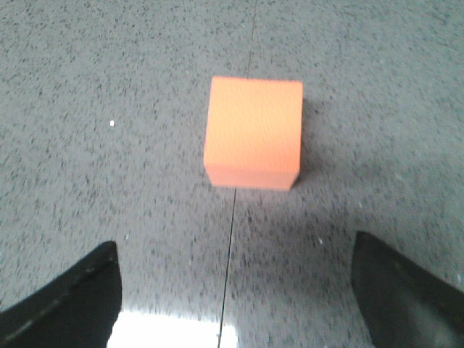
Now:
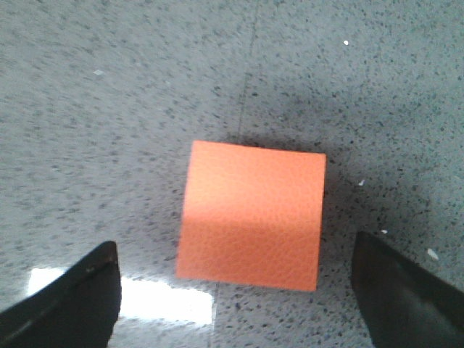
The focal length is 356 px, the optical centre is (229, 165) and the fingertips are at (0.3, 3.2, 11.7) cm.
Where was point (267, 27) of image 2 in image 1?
[263, 20]
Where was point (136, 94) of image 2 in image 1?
[169, 70]
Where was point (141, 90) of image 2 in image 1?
[173, 68]
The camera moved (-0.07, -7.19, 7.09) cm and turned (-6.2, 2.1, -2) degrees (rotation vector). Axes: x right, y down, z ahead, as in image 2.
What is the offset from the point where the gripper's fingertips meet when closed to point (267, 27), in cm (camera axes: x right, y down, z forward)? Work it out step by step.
Same point in image 1: (263, 20)
Lens distortion: small
Without the rotation = (263, 20) rotated by (6.2, -2.1, 2) degrees = (257, -25)
Parallax in y = -25 - 27 = -52 px
Pixels from centre = -25 - 165 = -190 px
Depth = (focal length * move down - pixels from centre * move ahead) / parallax = (356 * (-7.19) - (-190) * 7.09) / (-52) = (-2559.64 - (-1347.1)) / (-52) = -1212.54 / (-52) = 23.3 cm
Right of the camera = (x - centre x) * depth / focal length = (267 - 229) * 23.3 / 356 = 2.5 cm
Down from the camera = (y - centre y) * depth / focal length = (27 - 165) * 23.3 / 356 = -9.0 cm
From the fingertips = (right, down, depth) - fingertips = (2.5, -9.0, 23.3) - (0.3, 3.2, 11.7) = (2.2, -12.2, 11.6) cm
Would the fingertips close on that exact spot? no
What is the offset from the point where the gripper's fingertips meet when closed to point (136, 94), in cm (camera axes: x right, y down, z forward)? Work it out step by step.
Same point in image 1: (169, 70)
Lens distortion: small
Without the rotation = (169, 70) rotated by (6.2, -2.1, 2) degrees = (157, 24)
Parallax in y = 24 - 94 = -70 px
Pixels from centre = 24 - 165 = -141 px
Depth = (focal length * move down - pixels from centre * move ahead) / parallax = (356 * (-7.19) - (-141) * 7.09) / (-70) = (-2559.64 - (-999.69)) / (-70) = -1559.95 / (-70) = 22.3 cm
Right of the camera = (x - centre x) * depth / focal length = (136 - 229) * 22.3 / 356 = -5.8 cm
Down from the camera = (y - centre y) * depth / focal length = (94 - 165) * 22.3 / 356 = -4.4 cm
From the fingertips = (right, down, depth) - fingertips = (-5.8, -4.4, 22.3) - (0.3, 3.2, 11.7) = (-6.1, -7.6, 10.6) cm
Would the fingertips close on that exact spot? no
